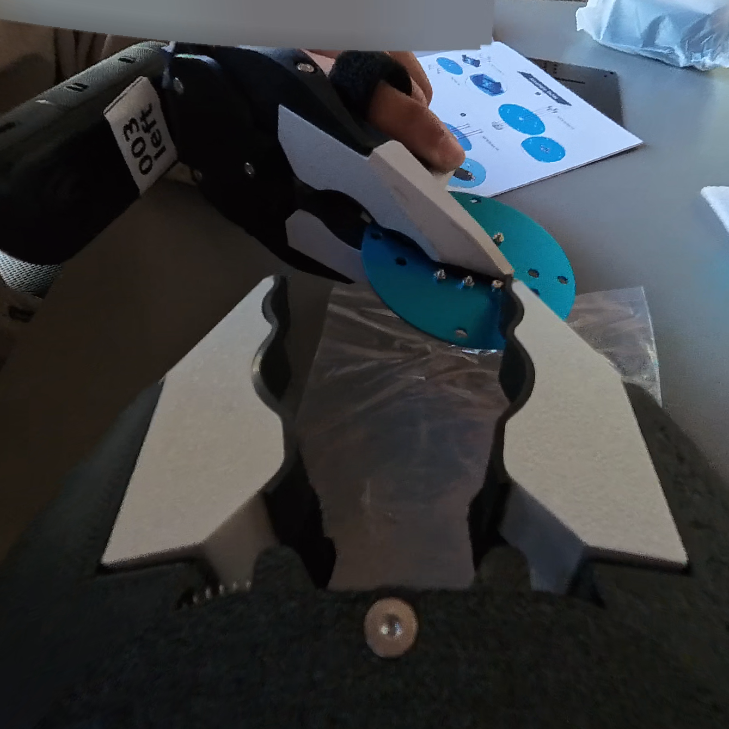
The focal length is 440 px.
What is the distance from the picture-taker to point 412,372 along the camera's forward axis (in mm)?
229

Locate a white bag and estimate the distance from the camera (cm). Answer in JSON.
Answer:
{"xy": [668, 11], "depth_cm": 38.6}

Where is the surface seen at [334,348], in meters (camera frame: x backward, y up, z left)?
(-0.238, 0.010, 0.015)

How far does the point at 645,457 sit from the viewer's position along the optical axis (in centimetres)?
7.2

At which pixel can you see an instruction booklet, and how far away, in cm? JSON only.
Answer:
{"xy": [527, 119], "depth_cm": 35.6}

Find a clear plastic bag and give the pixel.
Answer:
(402, 396)

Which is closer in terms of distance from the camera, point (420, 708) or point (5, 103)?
point (420, 708)

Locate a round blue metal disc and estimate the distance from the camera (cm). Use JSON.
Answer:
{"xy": [532, 255], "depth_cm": 16.1}

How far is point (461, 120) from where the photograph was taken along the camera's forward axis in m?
0.35

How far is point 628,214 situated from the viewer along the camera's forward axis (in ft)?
0.96

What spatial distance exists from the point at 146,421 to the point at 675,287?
29.8cm

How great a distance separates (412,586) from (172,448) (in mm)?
134

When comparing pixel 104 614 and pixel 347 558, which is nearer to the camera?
pixel 104 614

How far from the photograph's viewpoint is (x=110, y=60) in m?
0.18

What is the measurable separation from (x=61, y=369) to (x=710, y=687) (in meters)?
0.27

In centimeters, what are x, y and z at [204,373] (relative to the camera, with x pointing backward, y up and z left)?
(-9.6, -0.1, 3.3)

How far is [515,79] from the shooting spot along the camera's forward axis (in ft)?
1.28

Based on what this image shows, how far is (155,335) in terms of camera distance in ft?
0.80

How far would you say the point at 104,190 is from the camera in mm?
172

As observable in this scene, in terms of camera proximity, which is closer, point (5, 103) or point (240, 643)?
point (240, 643)

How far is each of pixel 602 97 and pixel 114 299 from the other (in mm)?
443

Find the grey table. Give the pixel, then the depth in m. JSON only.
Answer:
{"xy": [724, 368], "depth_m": 0.227}
